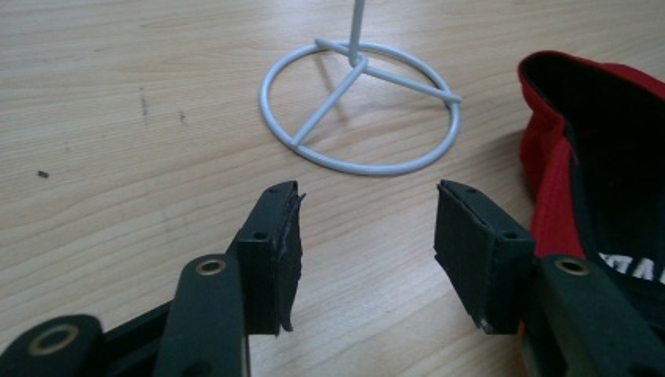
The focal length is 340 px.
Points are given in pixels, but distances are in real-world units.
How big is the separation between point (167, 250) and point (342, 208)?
8.9 centimetres

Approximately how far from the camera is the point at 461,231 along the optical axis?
0.086m

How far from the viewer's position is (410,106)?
9.45 inches

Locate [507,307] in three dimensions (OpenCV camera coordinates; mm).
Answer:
(38, 26, 74)

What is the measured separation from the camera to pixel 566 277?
0.205ft

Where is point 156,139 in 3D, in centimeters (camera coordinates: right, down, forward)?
(-10.5, -3.0, 20.1)

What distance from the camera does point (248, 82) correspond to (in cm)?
24.1

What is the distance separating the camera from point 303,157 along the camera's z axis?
20.2 cm

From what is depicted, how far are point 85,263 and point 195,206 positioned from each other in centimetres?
5.3

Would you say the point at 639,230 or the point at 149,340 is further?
the point at 639,230

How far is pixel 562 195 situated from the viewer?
14.2cm

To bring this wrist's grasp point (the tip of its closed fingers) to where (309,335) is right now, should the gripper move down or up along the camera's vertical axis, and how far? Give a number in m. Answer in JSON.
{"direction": "down", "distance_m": 0.060}

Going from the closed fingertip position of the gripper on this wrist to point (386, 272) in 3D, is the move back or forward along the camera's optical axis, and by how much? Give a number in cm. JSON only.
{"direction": "forward", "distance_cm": 5.2}

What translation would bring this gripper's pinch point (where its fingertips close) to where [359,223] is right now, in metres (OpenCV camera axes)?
(0.004, 0.016, 0.067)

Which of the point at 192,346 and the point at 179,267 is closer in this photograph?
the point at 192,346

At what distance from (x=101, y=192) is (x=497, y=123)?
0.249m

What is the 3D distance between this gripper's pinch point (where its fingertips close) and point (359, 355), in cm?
7.3

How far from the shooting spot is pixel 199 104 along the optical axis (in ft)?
0.729

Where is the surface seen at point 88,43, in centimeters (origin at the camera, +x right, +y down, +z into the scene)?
(-18.3, -10.9, 25.3)

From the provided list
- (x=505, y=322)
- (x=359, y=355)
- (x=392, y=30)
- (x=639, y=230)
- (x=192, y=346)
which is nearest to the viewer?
(x=192, y=346)

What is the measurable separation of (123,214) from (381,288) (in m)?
0.133

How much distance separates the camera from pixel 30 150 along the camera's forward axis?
189 mm

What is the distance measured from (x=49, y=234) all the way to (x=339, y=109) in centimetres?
17.4

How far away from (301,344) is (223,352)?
10.1 cm

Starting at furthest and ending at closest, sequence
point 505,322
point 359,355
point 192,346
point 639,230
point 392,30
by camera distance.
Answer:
point 392,30 > point 639,230 > point 359,355 > point 505,322 > point 192,346

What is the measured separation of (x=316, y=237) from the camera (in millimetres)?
171

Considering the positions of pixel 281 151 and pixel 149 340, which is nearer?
pixel 149 340
